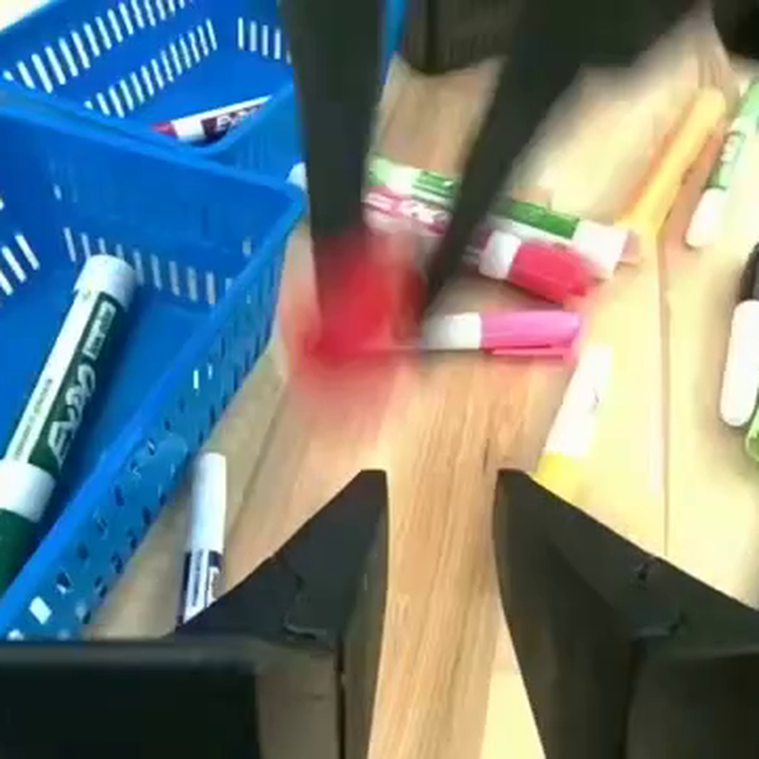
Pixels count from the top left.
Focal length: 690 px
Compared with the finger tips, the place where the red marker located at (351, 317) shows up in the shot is higher.
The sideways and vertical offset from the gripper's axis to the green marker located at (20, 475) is 11cm left and 3cm down.
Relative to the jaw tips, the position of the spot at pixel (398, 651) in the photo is lower.
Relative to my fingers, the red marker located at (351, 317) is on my left.
